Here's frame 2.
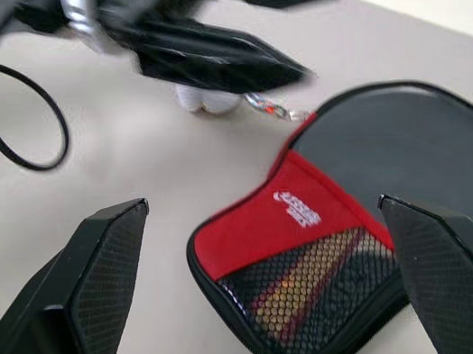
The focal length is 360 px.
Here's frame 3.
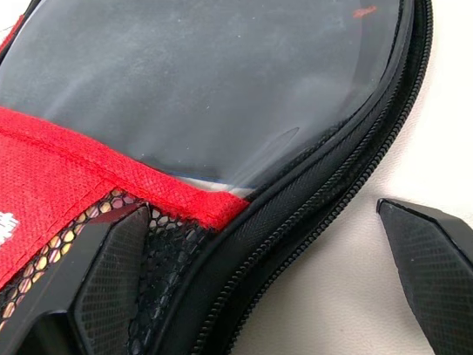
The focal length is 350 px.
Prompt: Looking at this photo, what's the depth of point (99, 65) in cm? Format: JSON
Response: {"result_cm": 13.4}

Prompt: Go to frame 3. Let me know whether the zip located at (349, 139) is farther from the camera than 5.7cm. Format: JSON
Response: {"result": true}

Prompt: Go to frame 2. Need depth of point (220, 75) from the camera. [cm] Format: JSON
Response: {"result_cm": 15.0}

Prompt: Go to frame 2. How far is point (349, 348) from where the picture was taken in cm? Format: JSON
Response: {"result_cm": 18.9}

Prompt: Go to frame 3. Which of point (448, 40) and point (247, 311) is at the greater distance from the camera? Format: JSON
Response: {"result": "point (448, 40)"}

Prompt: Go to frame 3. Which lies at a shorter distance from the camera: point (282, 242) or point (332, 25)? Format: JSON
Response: {"result": "point (282, 242)"}

